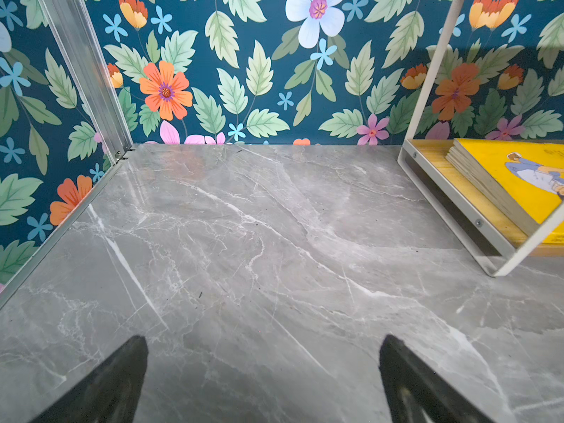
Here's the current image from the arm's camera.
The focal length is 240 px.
* **required lateral move for the yellow book at pixel (543, 184):** right
* **end effector to the yellow book at pixel (543, 184) axial (centimetres):** 16.0
* **in-hand camera vertical offset from the tool axis to the yellow book at pixel (543, 184) (centimetres):** 0.7 up
